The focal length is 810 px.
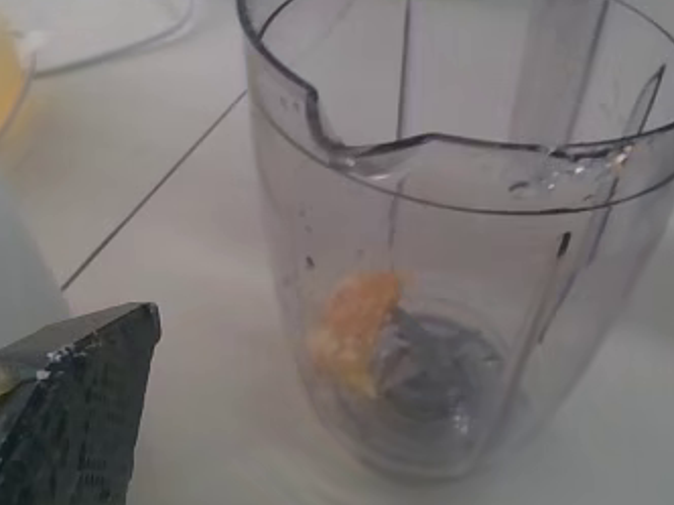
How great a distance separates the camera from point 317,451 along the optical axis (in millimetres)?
311

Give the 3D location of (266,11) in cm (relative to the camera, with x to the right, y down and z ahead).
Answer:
(-1.8, -6.4, 21.3)

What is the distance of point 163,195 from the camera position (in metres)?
0.414

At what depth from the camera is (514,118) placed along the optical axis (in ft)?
0.917

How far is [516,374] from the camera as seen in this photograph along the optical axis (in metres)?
0.238

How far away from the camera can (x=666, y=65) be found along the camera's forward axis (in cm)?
21.9

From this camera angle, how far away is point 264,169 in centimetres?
20.7

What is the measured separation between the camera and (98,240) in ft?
1.284

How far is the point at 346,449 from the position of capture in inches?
12.15

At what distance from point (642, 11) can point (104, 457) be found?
205 mm

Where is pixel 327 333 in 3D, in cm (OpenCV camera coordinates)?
(-0.3, 2.4, 23.4)

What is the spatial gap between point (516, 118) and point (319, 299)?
10.8 cm

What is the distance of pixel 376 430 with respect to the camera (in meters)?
0.276

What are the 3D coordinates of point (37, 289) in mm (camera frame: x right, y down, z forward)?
(-89, 11, 241)

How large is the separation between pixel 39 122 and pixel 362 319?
302 millimetres

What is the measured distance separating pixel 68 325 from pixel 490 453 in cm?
23.5
